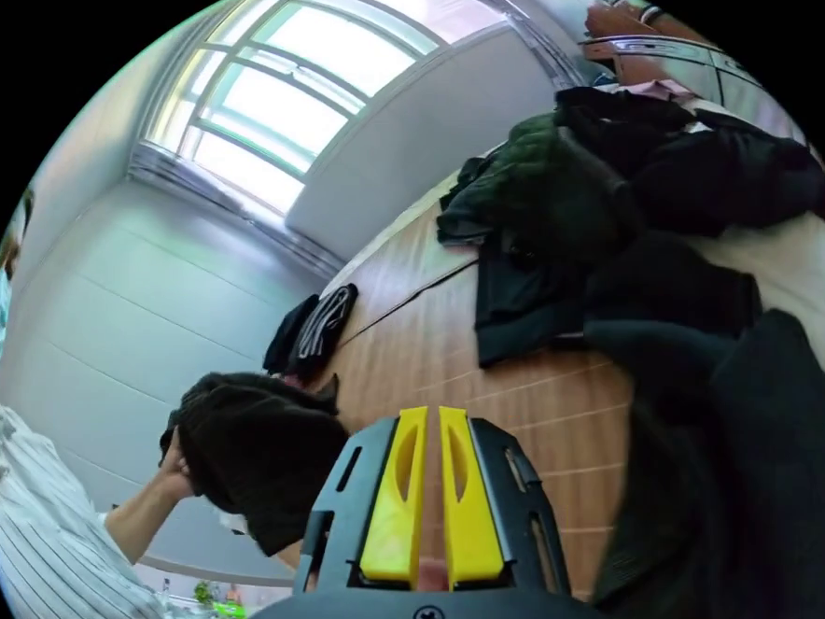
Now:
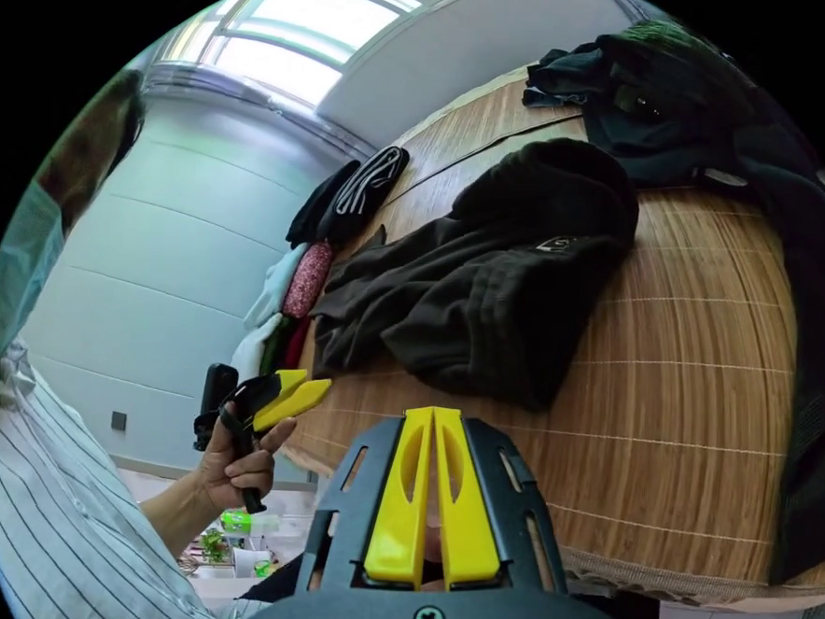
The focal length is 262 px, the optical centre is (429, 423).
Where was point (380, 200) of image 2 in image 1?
[335, 340]
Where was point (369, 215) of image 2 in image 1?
[326, 355]
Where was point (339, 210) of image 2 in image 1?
[301, 354]
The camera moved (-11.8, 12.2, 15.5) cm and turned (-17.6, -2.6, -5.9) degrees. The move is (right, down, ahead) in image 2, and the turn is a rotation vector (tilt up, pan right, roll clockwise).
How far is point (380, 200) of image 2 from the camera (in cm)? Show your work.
In image 1: (335, 340)
Lens distortion: too large to triangulate
Estimated depth ~ 75.7 cm
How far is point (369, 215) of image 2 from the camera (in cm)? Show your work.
In image 1: (326, 355)
Lens distortion: too large to triangulate
Estimated depth ~ 76.8 cm
